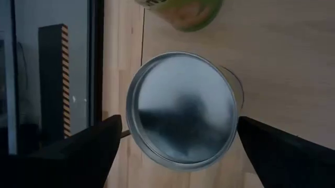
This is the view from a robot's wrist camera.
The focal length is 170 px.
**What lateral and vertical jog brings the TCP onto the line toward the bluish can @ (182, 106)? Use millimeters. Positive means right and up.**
[-1, 12]

